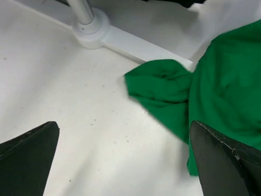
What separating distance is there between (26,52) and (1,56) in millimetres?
44

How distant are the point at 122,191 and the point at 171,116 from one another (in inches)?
4.98

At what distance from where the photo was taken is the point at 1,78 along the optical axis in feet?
1.156

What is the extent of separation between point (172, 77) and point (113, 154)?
0.140 metres

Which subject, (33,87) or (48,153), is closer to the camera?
(48,153)

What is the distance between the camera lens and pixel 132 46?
321 millimetres

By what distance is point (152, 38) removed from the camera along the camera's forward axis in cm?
33.9

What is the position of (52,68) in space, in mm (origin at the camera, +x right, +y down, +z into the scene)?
(-125, -47, 347)

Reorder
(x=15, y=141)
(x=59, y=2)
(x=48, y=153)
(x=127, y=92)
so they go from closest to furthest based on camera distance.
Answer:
(x=15, y=141) < (x=48, y=153) < (x=127, y=92) < (x=59, y=2)

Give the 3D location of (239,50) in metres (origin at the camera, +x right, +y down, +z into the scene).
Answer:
(0.152, -0.067, 0.304)

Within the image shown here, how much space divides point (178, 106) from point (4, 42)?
0.993 ft

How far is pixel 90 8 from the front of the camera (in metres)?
0.285

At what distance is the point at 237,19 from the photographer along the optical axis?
330 millimetres

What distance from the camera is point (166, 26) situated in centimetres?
34.0

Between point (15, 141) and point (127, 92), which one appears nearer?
point (15, 141)

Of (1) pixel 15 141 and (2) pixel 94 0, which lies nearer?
(1) pixel 15 141

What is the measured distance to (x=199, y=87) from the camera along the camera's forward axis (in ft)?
0.971

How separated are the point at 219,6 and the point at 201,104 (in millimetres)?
162

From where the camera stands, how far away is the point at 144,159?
1.018 ft

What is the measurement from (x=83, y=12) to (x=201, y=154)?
233 mm

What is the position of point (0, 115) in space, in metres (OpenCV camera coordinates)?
(-0.206, 0.027, 0.342)

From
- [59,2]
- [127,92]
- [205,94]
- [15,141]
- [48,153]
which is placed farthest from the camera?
[59,2]

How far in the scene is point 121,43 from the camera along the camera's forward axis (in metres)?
0.323
